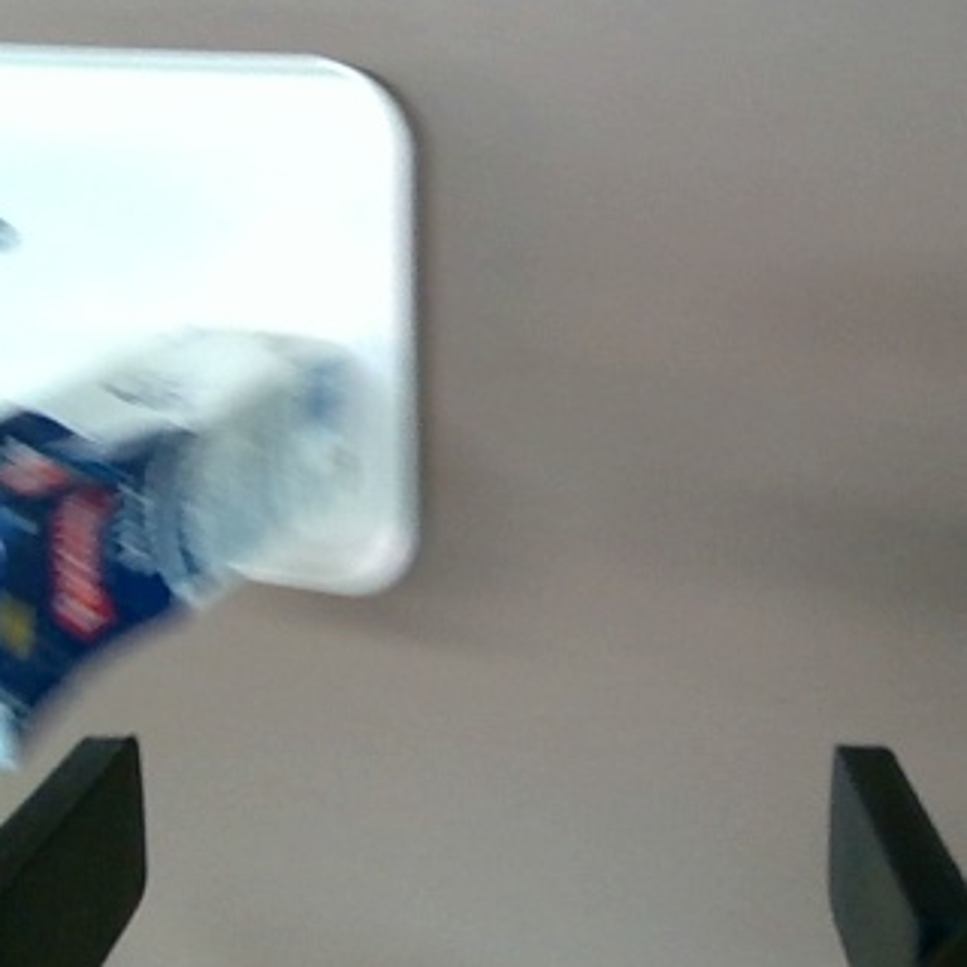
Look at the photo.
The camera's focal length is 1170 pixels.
1. How far apart sideways are the gripper tips and the milk located at (58, 530), and in what direction?
139mm to the left
2. Ignoring left-right and up-down, how far ahead of the fingers along the tool axis is the milk located at (58, 530)?
about 178mm
